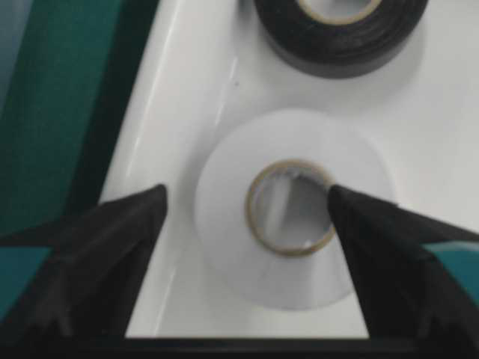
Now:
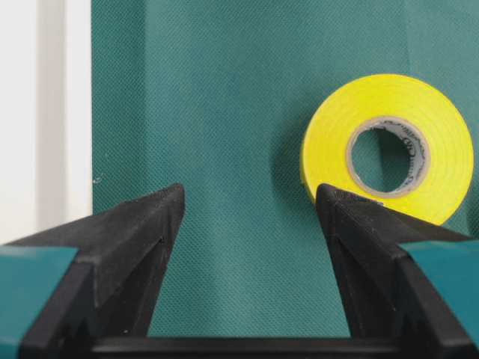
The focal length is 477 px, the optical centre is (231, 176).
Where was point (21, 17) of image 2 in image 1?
out of view
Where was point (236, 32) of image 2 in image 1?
out of view
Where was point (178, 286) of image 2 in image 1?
out of view
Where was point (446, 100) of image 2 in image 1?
out of view
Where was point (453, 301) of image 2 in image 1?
on the gripper
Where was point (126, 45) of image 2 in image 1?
out of view
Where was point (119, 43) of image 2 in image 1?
out of view
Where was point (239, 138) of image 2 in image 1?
out of view
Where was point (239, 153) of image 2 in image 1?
out of view
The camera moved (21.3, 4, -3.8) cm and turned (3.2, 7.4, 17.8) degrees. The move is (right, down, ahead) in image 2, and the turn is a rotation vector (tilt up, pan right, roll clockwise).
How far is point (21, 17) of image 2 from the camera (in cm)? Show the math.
In image 1: out of view, so can't triangulate
Depth ~ 24.0 cm
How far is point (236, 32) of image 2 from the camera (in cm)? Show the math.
In image 1: out of view, so can't triangulate
Depth ~ 23.5 cm
